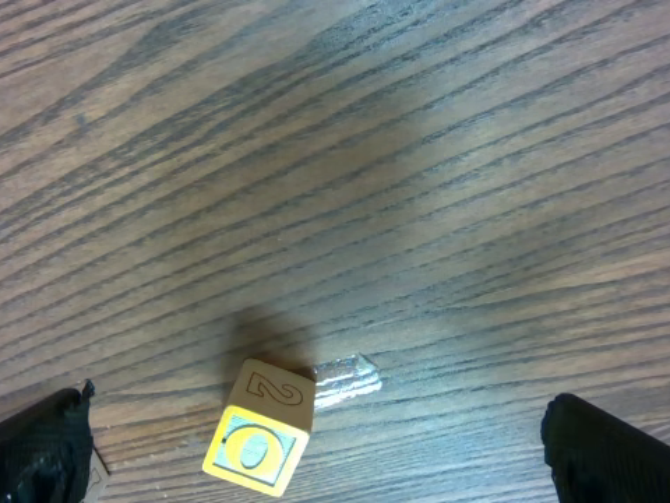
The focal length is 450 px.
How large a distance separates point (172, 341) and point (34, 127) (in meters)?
0.09

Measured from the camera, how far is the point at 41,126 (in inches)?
5.91

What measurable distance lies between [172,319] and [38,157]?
73mm

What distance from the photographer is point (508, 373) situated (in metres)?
0.17

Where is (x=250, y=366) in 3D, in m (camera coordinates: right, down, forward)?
(-0.032, 0.043, 0.170)

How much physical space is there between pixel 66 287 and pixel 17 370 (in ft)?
0.15

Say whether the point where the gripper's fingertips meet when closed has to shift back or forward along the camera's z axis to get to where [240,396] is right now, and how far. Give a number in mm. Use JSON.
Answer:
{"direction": "forward", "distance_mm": 58}

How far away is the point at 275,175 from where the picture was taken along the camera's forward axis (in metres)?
0.15

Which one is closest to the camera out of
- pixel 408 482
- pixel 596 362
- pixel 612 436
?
pixel 612 436

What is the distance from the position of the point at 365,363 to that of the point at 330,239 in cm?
5.2

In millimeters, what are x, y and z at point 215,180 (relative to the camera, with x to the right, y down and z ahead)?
(-41, -24, 154)

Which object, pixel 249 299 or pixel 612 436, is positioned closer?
pixel 612 436

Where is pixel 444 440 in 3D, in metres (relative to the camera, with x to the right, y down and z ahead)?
(0.045, 0.077, 0.185)

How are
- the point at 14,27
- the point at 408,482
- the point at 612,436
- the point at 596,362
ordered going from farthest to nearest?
1. the point at 408,482
2. the point at 596,362
3. the point at 14,27
4. the point at 612,436

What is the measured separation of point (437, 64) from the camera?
0.14 m

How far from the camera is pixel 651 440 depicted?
0.234 feet

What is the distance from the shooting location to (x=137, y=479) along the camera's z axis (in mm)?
197

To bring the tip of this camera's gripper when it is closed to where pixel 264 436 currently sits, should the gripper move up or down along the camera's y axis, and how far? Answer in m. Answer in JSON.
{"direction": "down", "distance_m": 0.027}

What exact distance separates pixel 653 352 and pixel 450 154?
4.28 inches

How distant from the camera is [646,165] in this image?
0.485 ft

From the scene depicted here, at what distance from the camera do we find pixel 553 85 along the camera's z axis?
0.463ft

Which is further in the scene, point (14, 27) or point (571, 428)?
point (14, 27)

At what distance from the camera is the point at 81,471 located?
90 mm

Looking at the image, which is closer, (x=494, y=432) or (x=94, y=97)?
(x=94, y=97)

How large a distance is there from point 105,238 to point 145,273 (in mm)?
19

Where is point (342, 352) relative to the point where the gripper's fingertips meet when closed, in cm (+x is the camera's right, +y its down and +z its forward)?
(0.5, 0.4, 7.9)

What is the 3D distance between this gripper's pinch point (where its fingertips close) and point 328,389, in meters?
0.09
